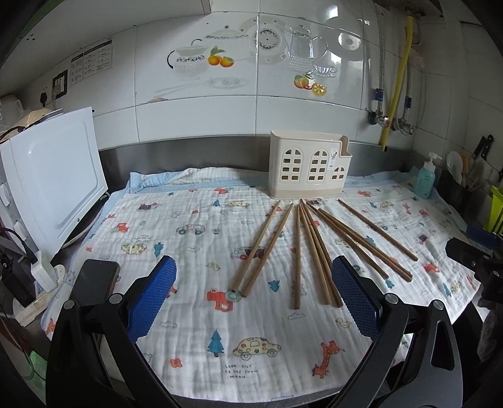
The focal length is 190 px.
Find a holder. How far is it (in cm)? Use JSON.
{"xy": [308, 169], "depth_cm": 39.8}
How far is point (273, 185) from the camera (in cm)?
42.1
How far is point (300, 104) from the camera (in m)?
0.47
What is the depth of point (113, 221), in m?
0.33
